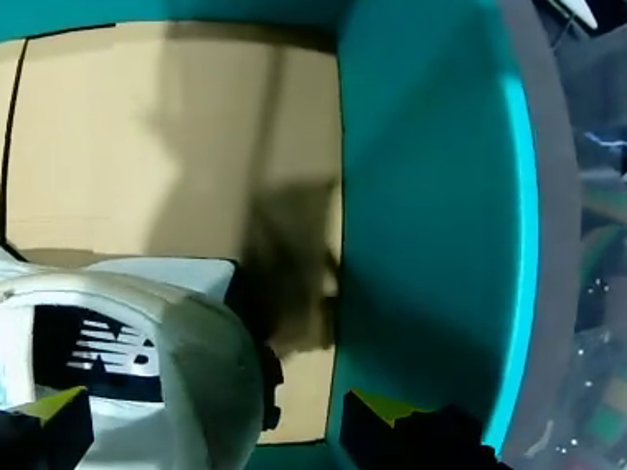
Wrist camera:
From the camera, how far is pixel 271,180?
Approx. 20.1 cm.
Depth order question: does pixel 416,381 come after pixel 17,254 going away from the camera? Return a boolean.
False
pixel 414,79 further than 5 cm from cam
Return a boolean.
True
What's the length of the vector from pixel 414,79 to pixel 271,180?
Approx. 10.3 cm.
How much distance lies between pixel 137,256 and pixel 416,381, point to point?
Approx. 15.7 cm.
